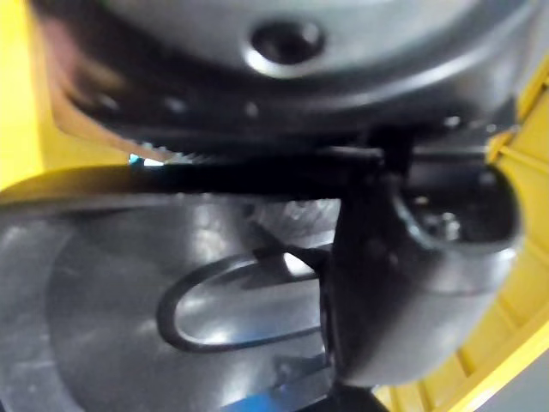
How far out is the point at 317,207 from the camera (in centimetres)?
8.4

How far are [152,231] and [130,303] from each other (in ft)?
0.098

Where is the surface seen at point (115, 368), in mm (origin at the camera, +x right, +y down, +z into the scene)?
(-61, 53, 92)

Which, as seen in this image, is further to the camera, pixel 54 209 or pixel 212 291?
pixel 212 291

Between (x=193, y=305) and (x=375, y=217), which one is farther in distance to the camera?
(x=193, y=305)

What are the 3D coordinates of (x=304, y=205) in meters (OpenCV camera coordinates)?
(0.006, -0.005, 0.082)

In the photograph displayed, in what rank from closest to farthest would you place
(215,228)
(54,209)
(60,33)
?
1. (60,33)
2. (54,209)
3. (215,228)

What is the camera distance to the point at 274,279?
9.8 centimetres

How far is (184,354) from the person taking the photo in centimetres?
10.0

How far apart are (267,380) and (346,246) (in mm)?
88

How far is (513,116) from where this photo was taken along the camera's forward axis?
0.046 meters

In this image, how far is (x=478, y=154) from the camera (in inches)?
1.90

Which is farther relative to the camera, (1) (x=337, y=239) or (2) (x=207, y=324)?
(2) (x=207, y=324)

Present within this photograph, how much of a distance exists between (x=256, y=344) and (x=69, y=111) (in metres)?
0.103

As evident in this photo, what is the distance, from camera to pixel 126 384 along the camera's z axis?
9.5 cm

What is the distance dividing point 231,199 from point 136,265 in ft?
0.140

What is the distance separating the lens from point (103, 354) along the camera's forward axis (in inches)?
3.49

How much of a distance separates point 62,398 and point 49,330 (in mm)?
28

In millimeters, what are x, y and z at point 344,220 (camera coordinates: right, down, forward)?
(14, 0, 63)

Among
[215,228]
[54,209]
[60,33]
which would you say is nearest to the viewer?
[60,33]

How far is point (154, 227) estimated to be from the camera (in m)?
0.076

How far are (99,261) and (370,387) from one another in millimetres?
88

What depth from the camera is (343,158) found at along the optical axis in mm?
63
